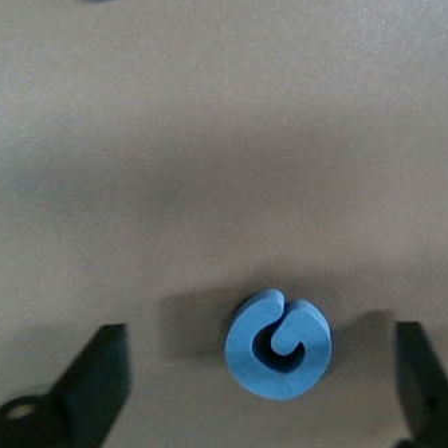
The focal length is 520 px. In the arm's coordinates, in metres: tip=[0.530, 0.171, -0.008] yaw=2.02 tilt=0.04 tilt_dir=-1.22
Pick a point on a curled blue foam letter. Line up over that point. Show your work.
Curled blue foam letter: at (276, 344)
Going straight down, the gripper lands at: (261, 338)
Gap right in the image ≈ 0.006 m
Gap up in the image ≈ 0.003 m
Image right, in the arm's axes = (cos(yaw), sin(yaw)) = (cos(2.02), sin(2.02)) = (-0.434, 0.901)
Image up, in the arm's axes = (-sin(yaw), cos(yaw)) = (-0.901, -0.434)
Move = gap right · image right + gap up · image up = 0.006 · (-0.434, 0.901) + 0.003 · (-0.901, -0.434) = (-0.005, 0.004) m
New position = tip + move = (0.530, 0.171) + (-0.005, 0.004) = (0.525, 0.175) m
Length of the move = √((-0.005)² + 0.004²) = 0.006 m
Lined up already (within 0.02 m)? 0.006 < 0.02, so yes
